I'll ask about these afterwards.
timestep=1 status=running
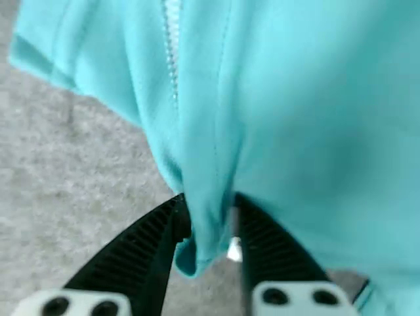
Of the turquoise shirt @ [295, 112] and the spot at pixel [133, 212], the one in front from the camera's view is the turquoise shirt @ [295, 112].
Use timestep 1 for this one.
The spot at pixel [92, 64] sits 10.6 cm from the camera.
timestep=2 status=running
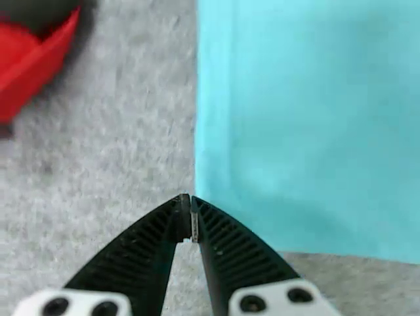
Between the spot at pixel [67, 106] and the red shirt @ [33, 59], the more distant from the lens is the spot at pixel [67, 106].
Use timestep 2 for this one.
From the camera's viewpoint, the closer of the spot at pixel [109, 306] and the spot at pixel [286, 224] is the spot at pixel [109, 306].
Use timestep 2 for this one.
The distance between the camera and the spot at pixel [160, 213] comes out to 11.6 cm.
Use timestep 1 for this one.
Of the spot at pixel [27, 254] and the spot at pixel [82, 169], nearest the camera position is the spot at pixel [82, 169].
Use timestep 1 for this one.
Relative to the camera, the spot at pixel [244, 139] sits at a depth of 12.4 cm.
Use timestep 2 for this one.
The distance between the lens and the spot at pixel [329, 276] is 19.8 cm.
